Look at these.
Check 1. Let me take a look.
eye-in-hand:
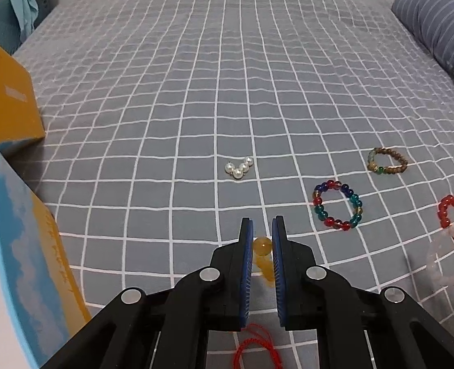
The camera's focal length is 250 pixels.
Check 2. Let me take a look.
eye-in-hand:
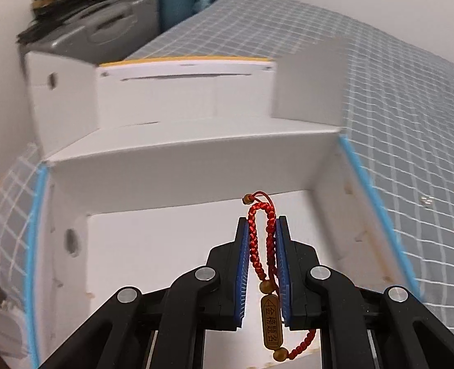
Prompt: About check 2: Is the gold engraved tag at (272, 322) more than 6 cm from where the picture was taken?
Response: Yes.

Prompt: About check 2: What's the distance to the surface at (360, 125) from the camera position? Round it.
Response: 48 cm.

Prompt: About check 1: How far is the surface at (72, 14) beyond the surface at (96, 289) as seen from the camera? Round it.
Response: 44 cm.

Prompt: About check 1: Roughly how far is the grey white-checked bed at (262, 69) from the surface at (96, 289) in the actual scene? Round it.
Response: 44 cm.

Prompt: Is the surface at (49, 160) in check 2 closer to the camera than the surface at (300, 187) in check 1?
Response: Yes.

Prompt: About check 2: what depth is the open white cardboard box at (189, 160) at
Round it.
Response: 26 cm.

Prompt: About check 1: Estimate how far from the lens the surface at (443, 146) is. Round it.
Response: 32 cm.

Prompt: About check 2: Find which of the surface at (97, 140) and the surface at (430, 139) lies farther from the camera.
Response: The surface at (430, 139).

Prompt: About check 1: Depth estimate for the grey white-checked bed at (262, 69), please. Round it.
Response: 44 cm.

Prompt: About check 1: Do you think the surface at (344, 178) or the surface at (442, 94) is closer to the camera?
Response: The surface at (344, 178).

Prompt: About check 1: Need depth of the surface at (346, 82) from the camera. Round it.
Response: 43 cm.

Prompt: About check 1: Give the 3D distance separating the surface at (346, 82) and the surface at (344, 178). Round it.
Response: 26 cm.

